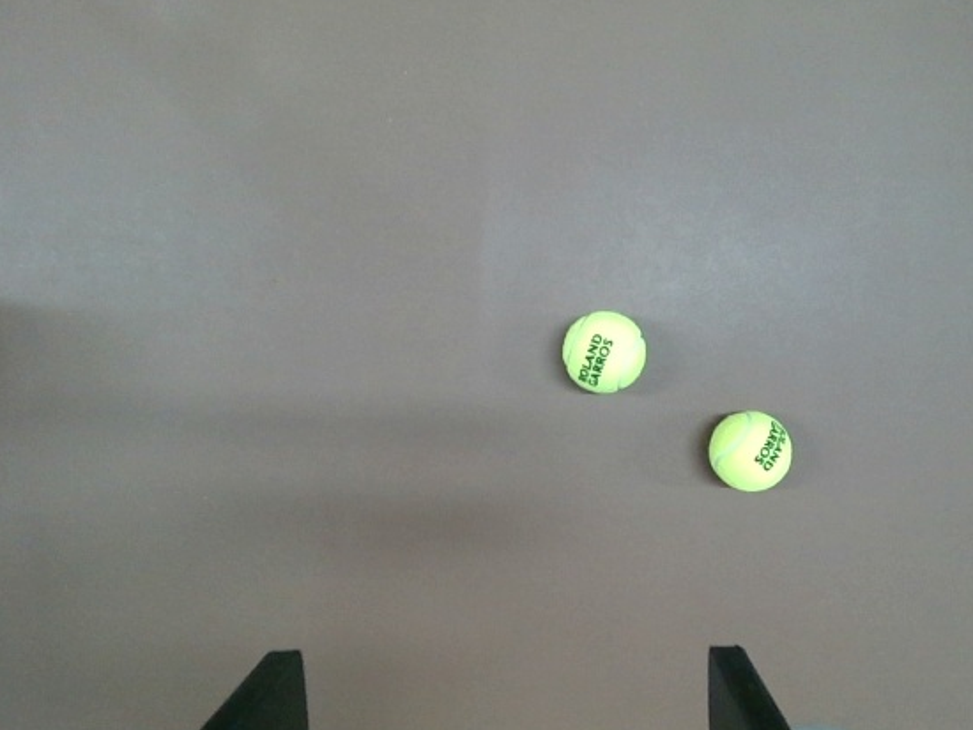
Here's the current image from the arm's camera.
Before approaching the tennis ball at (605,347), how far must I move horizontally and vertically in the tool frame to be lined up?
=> 56 millimetres to the right, 66 millimetres up
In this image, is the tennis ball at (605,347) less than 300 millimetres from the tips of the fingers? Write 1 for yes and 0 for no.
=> 0
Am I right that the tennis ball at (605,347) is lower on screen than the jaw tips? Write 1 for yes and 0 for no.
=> 0
